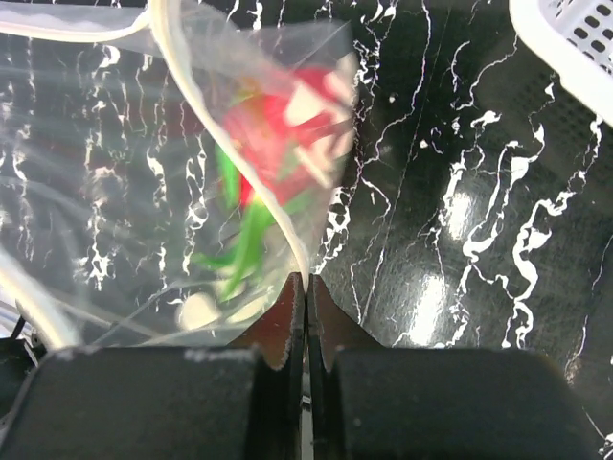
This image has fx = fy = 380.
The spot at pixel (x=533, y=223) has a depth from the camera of 312 mm.
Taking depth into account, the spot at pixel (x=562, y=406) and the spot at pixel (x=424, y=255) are 324 mm apart.
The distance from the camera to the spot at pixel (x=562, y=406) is 31 mm.
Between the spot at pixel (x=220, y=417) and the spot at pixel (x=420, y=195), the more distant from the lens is the spot at pixel (x=420, y=195).
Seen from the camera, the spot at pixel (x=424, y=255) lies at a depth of 344 mm.
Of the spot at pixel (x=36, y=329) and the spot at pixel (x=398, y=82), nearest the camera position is the spot at pixel (x=398, y=82).
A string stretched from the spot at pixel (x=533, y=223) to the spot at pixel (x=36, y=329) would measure 599 mm.
